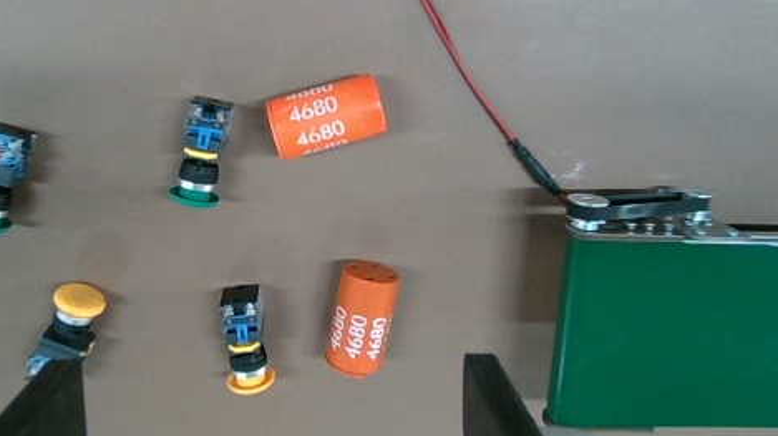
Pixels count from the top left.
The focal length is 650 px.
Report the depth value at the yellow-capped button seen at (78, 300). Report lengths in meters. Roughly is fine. 0.49 m.
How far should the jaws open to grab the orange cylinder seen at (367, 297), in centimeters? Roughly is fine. 4 cm.
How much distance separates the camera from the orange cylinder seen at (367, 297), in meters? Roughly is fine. 0.49 m.
